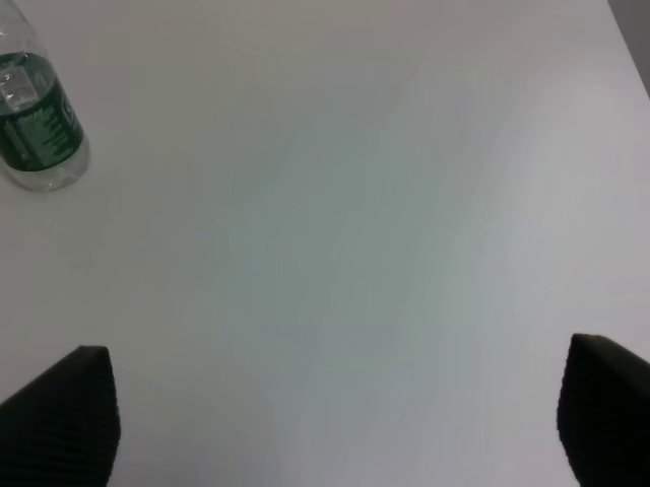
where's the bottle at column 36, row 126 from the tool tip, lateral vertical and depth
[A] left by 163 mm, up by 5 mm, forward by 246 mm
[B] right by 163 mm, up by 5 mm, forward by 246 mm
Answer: A
